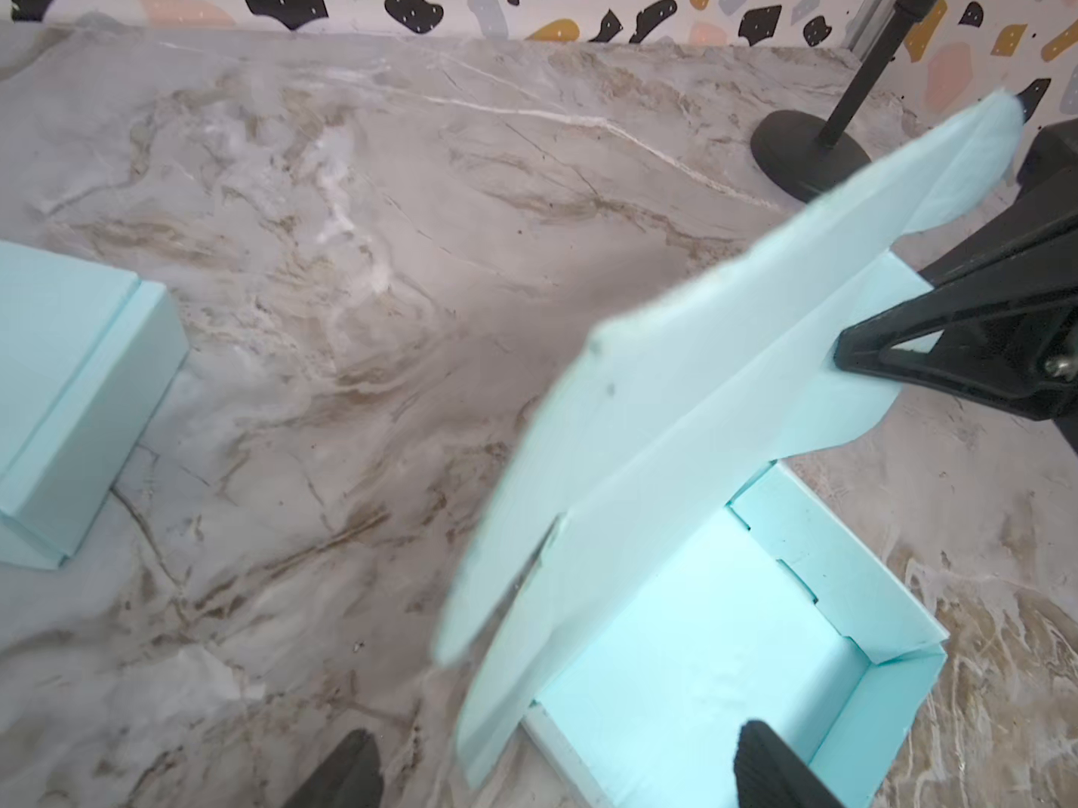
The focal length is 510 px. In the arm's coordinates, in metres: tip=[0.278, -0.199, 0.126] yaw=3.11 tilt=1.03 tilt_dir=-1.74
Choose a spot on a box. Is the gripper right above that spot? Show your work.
Box: pixel (13, 353)
Spot straight below the gripper: (481, 783)
Error right in the picture ≈ -0.180 m
Error up in the picture ≈ 0.124 m
Picture right, in the arm's axes = (cos(yaw), sin(yaw)) = (cos(3.11), sin(3.11)) = (-1.000, 0.032)
Picture up, in the arm's axes = (-sin(yaw), cos(yaw)) = (-0.032, -1.000)
Move = error right · picture right + error up · picture up = -0.180 · (-1.000, 0.032) + 0.124 · (-0.032, -1.000) = (0.176, -0.130) m
Target = tip + move = (0.278, -0.199) + (0.176, -0.130) = (0.454, -0.329) m
Distance to move = √(0.176² + (-0.130)²) = 0.219 m
Lined up (within 0.02 m)? 0.219 ≥ 0.02, so no
